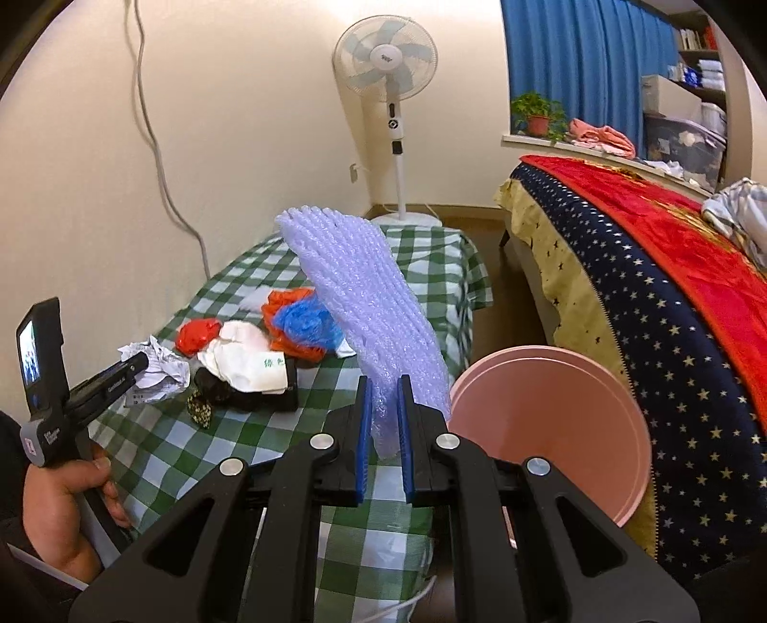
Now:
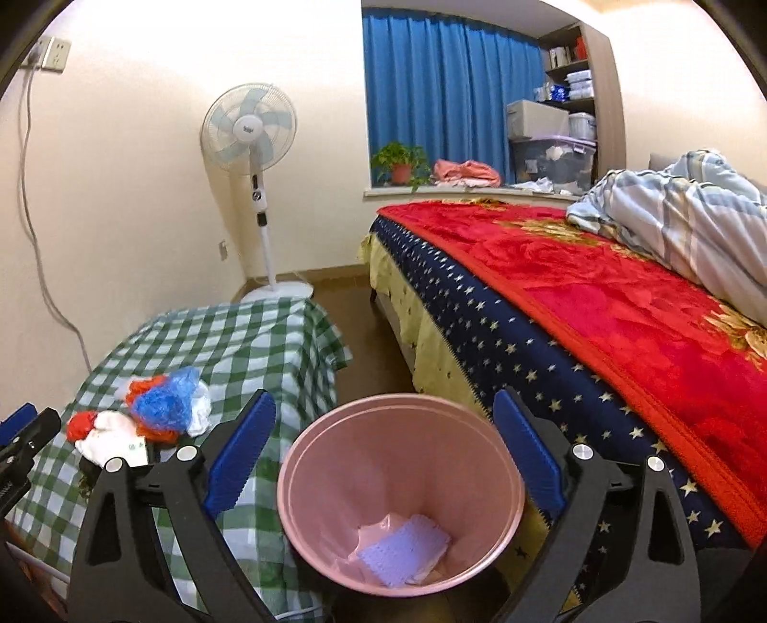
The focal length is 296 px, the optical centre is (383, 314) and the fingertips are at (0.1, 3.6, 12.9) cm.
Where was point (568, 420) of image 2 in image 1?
[710, 411]
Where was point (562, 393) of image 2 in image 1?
[711, 385]
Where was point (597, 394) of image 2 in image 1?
[737, 395]
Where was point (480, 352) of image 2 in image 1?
[642, 325]
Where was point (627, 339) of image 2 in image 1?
[759, 353]
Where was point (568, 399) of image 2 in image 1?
[715, 392]
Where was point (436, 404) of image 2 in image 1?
[588, 366]
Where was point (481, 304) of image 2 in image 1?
[650, 279]
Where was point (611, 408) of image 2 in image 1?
[744, 410]
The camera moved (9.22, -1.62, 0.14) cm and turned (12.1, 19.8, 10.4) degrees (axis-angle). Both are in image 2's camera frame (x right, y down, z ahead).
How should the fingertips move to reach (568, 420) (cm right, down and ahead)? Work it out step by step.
Same point in image 1: (710, 411)
Lens distortion: too large to triangulate
Depth by eye ~ 18.8 cm
Right of the camera ~ 14.6 cm
Down from the camera ~ 8.3 cm
Offset = (right, down, depth) - fingertips = (14.6, 8.3, 18.8) - (0.1, 3.6, 12.9) = (14.5, 4.7, 5.9) cm
Between the fingers? no
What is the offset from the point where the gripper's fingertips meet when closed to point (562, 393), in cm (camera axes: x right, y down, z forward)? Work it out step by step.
Same point in image 1: (711, 385)
Lens distortion: too large to triangulate
Depth by eye ~ 20.1 cm
Right of the camera ~ 14.5 cm
Down from the camera ~ 6.4 cm
Offset = (right, down, depth) - fingertips = (14.5, 6.4, 20.1) - (0.1, 3.6, 12.9) = (14.4, 2.8, 7.2) cm
Between the fingers? no
